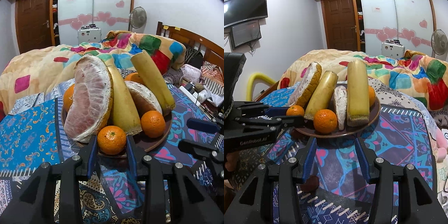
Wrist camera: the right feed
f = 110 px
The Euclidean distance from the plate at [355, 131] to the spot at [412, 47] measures 82 inches.
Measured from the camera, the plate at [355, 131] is 6 inches away.
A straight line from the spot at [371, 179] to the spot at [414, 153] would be 5 inches long.
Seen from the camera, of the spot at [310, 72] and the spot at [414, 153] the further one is the spot at [310, 72].
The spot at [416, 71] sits 21 inches from the camera.
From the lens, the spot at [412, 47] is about 49 inches away.
